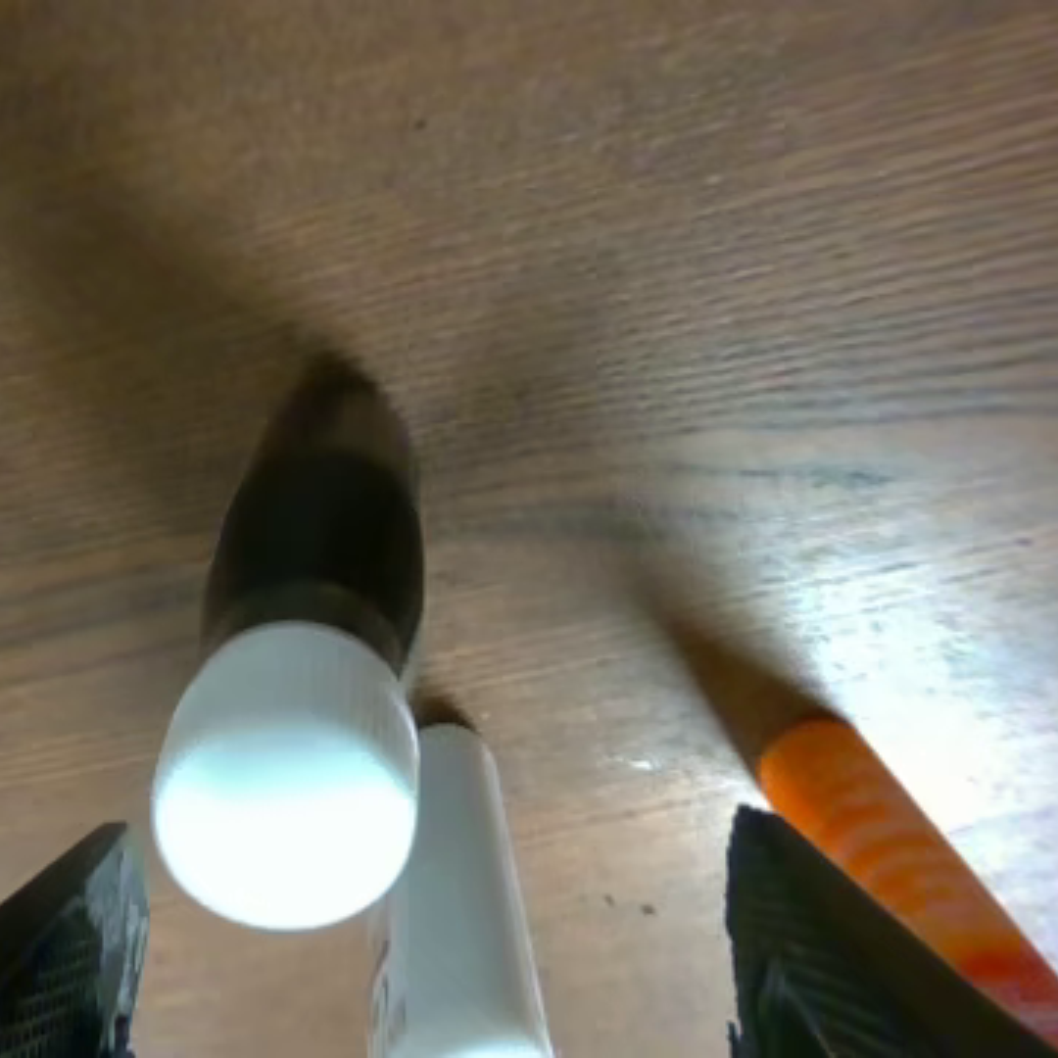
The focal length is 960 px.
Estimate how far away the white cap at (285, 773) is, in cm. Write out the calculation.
Real span ~ 3.4 cm
Opposite edges: (285, 624), (285, 927)
Span in the image = 927 - 624 = 303 px
Depth = focal length * real span / span in the image = 960 * 3.4 / 303 = 10.8 cm
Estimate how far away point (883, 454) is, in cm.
20.9
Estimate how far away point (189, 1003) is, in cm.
26.1
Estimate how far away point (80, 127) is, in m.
0.184
